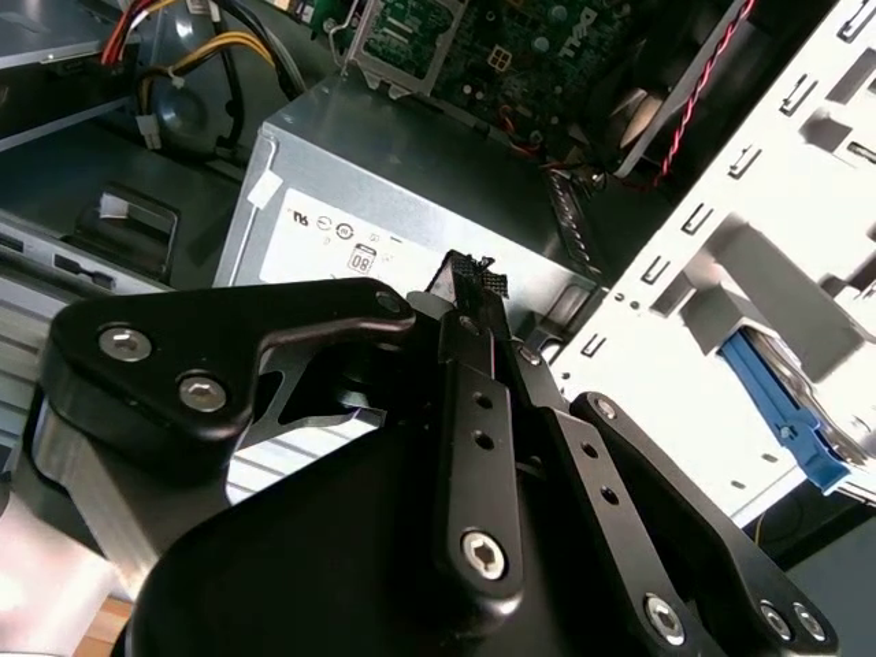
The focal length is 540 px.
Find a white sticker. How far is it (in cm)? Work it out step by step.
Position in the image: (268, 184)
Edge pixels: (253, 205), (275, 173)
Apparent size = √((275 − 253)² + (205 − 173)²) = 39 px
Real size ≈ 1.5 cm
Distance from the camera = focal length × real size ÷ apparent size = 540 × 1.5 ÷ 39 = 20.8 cm
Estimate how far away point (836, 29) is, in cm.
14.9
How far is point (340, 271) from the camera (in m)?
0.22
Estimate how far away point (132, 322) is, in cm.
7.6
